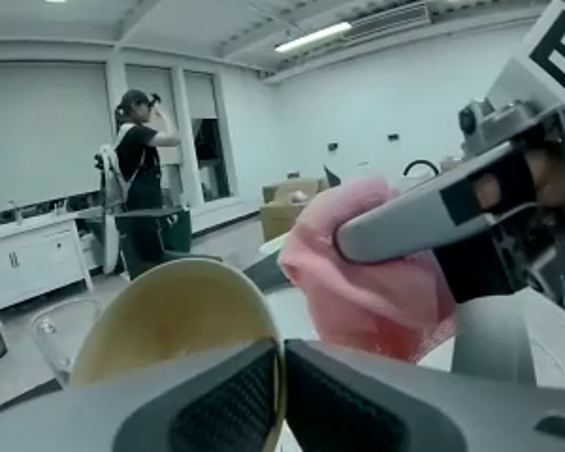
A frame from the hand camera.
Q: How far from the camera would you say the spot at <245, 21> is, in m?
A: 3.28
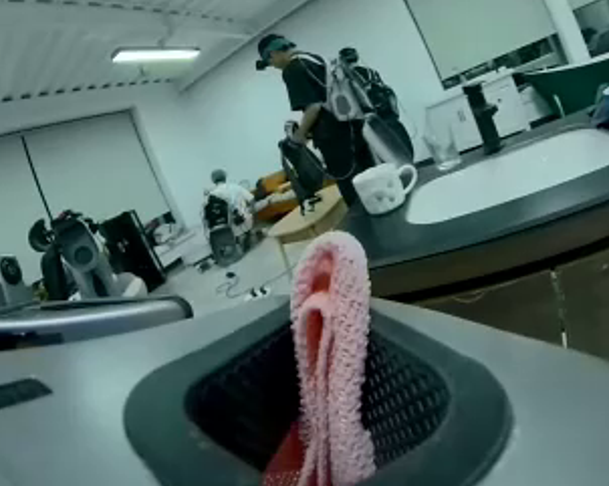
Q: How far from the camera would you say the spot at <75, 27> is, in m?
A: 1.88
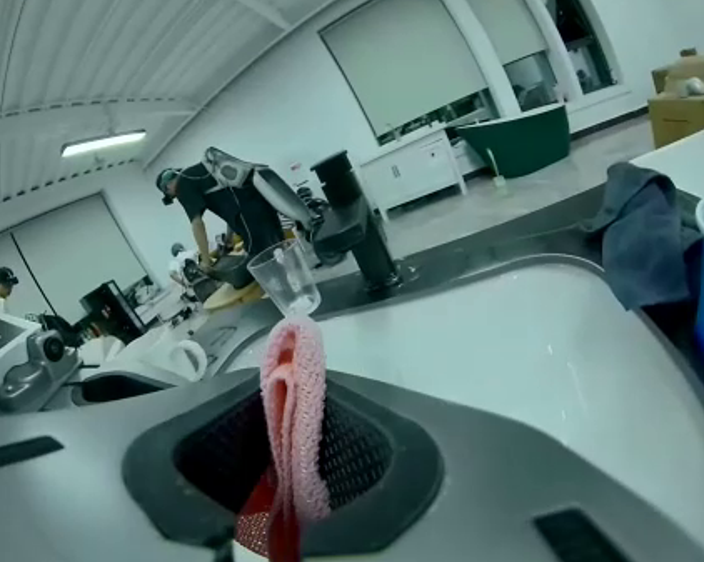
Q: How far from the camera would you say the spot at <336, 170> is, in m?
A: 0.27
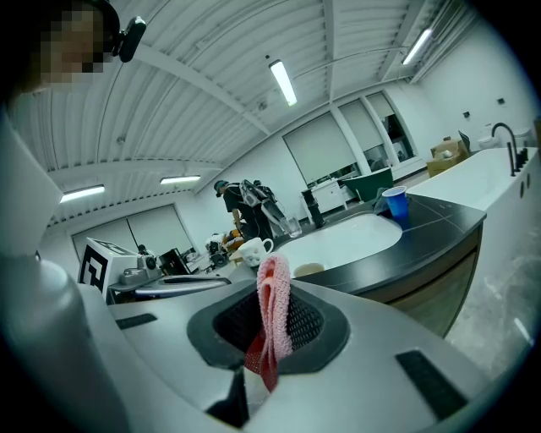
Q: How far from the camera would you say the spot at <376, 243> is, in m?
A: 0.27
